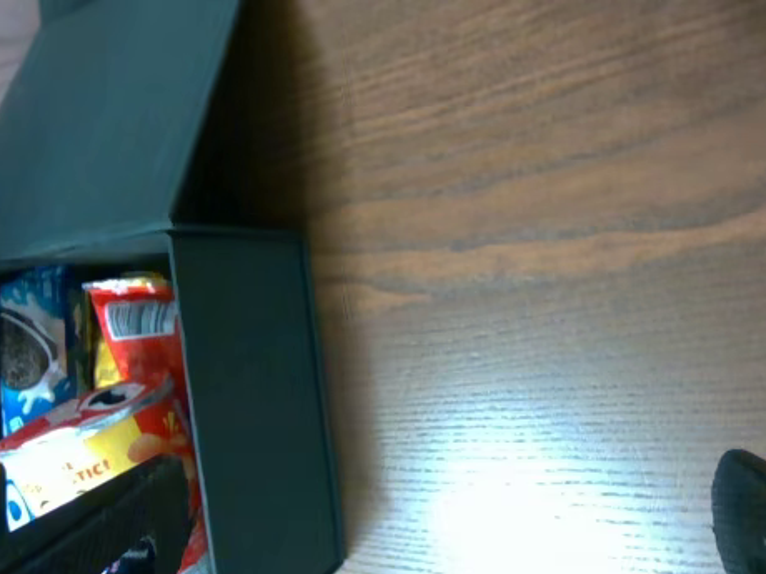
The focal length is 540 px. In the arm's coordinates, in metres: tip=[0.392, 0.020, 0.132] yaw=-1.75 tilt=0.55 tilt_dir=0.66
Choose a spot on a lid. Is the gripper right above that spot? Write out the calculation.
Lid: at (75, 175)
Where the gripper would land: (588, 359)
Offset right in the image ≈ -0.231 m
Offset up in the image ≈ 0.081 m
Image right, in the arm's axes = (cos(yaw), sin(yaw)) = (cos(-1.75), sin(-1.75)) = (-0.178, -0.984)
Image up, in the arm's axes = (-sin(yaw), cos(yaw)) = (0.984, -0.178)
Move = offset right × image right + offset up × image up = -0.231 × (-0.178, -0.984) + 0.081 × (0.984, -0.178) = (0.121, 0.213) m
Target = tip + move = (0.392, 0.020) + (0.121, 0.213) = (0.513, 0.233) m
Distance to move = √(0.121² + 0.213²) = 0.245 m
Lined up (within 0.02 m)? 0.245 ≥ 0.02, so no
